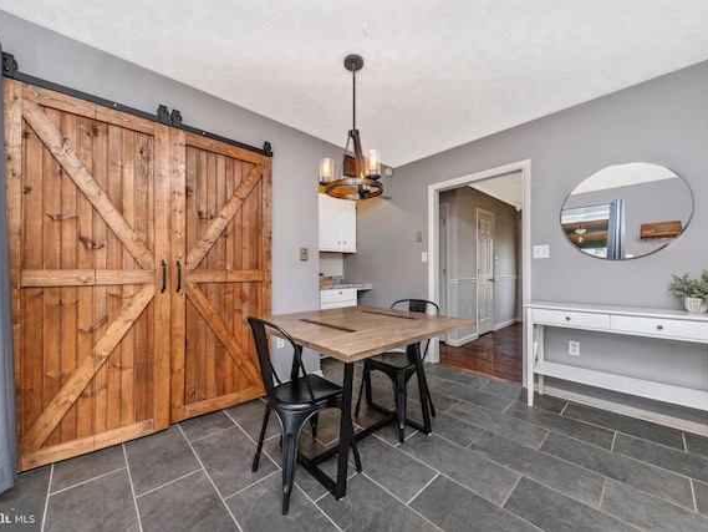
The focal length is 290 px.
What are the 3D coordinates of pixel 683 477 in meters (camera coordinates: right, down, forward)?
(1.82, 1.17, 1.63)

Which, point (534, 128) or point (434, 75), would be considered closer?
point (434, 75)

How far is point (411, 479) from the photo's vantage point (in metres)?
1.62

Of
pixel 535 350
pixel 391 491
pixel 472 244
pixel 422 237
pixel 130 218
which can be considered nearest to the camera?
pixel 391 491

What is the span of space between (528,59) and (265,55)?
1.81m

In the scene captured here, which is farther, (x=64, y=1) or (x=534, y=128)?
(x=534, y=128)

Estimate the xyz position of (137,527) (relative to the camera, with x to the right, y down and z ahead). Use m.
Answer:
(-0.98, 1.18, 1.32)

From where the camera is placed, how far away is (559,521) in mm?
1353

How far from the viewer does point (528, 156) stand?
9.31 feet

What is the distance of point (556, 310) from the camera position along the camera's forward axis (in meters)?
2.39

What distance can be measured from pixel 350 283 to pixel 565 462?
3.16m

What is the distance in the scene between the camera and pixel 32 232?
67.9 inches

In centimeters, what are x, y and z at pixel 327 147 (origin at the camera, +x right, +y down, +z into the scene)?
(-30, -134, 332)

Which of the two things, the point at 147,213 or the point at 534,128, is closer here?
the point at 147,213

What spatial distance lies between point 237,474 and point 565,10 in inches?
126

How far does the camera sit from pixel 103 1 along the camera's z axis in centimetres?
161

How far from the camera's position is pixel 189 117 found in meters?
2.33

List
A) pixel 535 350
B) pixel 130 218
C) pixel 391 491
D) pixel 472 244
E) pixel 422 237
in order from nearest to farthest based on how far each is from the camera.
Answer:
pixel 391 491 → pixel 130 218 → pixel 535 350 → pixel 422 237 → pixel 472 244

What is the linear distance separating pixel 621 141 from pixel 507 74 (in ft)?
3.58

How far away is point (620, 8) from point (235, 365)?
3.50m

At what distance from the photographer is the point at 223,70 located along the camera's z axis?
85.1 inches

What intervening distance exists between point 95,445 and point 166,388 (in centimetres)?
47

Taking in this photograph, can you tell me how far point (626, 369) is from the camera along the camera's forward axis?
2.34 metres
